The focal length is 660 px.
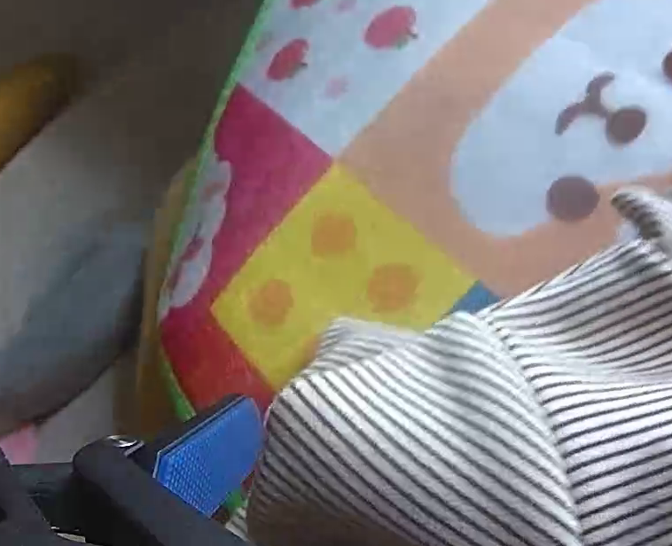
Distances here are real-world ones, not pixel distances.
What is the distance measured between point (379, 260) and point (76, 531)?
0.213 meters

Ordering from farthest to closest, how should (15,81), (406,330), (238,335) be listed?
(15,81) → (238,335) → (406,330)

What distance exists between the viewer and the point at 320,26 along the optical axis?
372 mm

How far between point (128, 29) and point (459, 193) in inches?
38.93

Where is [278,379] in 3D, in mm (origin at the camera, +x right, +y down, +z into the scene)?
(-27, 48, 297)

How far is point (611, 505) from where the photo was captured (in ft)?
0.439

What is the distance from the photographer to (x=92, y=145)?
965mm

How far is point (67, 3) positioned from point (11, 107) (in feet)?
0.840

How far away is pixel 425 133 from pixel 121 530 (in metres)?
0.257

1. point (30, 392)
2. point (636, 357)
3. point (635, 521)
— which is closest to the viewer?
point (635, 521)

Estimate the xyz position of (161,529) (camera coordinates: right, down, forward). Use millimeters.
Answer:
(-23, 33, 79)

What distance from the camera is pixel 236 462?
132mm

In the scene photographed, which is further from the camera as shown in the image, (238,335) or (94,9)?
(94,9)

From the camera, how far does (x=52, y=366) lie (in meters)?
0.739

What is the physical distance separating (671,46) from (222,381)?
26.7 cm

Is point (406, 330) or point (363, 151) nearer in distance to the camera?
point (406, 330)

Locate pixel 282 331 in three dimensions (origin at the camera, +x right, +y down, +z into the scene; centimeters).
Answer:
(-2.5, 2.7, 30.5)

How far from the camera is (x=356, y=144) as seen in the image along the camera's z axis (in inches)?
12.76

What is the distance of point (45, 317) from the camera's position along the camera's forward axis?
0.792 meters

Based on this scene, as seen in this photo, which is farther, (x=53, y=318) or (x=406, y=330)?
(x=53, y=318)

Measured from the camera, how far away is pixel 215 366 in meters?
0.319

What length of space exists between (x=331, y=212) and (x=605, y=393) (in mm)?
189

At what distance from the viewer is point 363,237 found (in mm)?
304
